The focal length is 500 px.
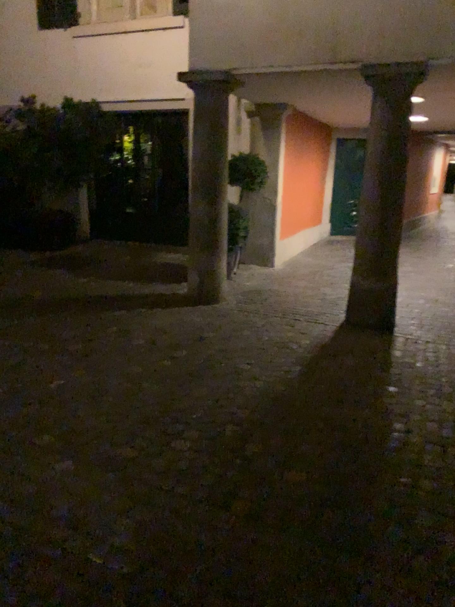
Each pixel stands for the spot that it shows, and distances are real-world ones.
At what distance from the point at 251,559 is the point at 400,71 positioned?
3836 mm

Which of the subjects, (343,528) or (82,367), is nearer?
(343,528)

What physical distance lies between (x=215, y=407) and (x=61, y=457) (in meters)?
0.94

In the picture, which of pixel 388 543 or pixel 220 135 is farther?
pixel 220 135

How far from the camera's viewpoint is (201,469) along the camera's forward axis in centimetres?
239

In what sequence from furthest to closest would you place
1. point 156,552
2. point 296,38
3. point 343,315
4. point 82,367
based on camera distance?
1. point 343,315
2. point 296,38
3. point 82,367
4. point 156,552

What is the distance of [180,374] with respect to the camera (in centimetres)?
343

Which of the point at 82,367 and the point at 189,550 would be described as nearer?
the point at 189,550

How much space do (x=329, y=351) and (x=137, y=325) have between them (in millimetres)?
1655

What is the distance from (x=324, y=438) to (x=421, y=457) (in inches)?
19.5

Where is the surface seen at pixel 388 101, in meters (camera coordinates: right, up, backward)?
(1.34, 1.61, -4.14)

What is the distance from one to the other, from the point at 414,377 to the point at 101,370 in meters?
2.21

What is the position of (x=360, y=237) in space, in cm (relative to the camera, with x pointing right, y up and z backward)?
(121, 54, -453)

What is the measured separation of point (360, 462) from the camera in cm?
251

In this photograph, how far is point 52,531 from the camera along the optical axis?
1.94 m

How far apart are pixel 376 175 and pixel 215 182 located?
155 centimetres

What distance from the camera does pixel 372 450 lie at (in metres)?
2.62

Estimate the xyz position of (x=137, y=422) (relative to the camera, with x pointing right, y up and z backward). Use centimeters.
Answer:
(-50, -70, -280)

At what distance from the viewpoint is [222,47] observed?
456 cm

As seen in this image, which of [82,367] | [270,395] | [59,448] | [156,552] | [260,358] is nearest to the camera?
[156,552]

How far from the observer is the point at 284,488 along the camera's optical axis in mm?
2260

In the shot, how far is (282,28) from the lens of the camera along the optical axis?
4.04 meters

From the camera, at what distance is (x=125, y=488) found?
2.23m
